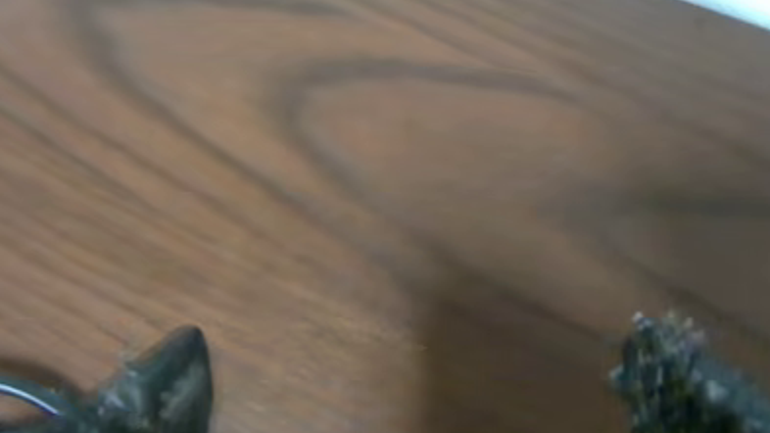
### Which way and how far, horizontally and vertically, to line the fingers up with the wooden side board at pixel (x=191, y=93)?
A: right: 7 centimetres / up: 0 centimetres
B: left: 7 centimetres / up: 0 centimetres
B

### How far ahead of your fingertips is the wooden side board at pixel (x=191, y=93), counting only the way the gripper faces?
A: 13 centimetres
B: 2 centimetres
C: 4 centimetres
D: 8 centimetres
A

